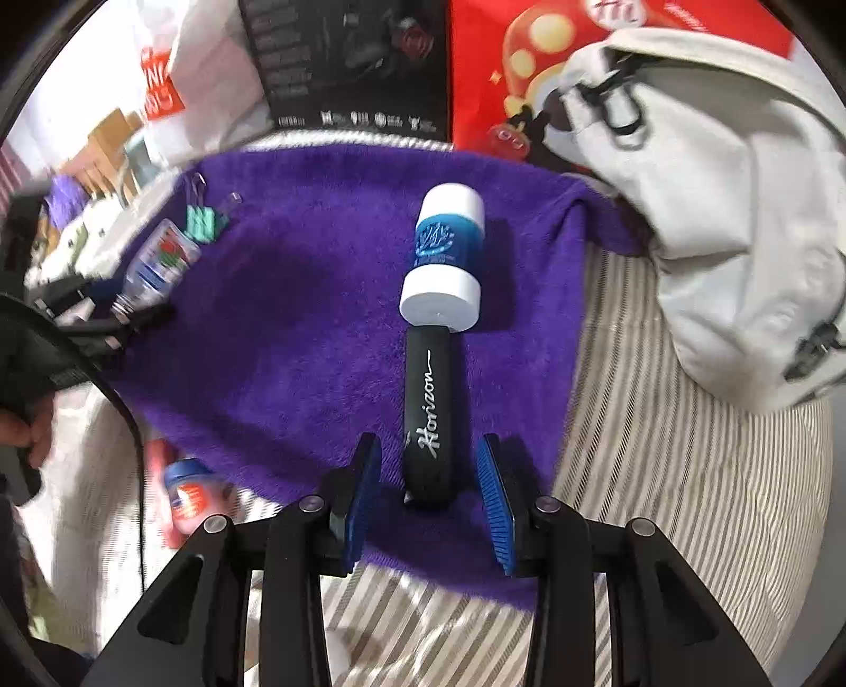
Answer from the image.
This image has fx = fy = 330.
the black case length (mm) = 81
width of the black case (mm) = 20
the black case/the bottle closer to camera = black case
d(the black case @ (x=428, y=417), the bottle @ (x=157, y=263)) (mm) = 219
